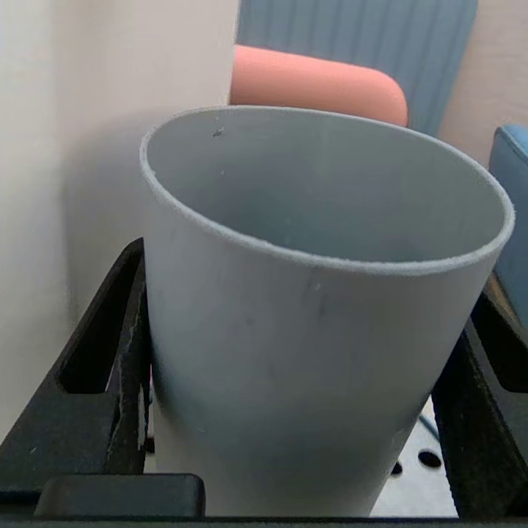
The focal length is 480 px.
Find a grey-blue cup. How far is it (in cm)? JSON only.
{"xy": [330, 222], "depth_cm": 14.5}
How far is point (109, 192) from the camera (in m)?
0.122
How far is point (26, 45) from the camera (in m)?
0.088
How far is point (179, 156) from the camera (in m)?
0.115
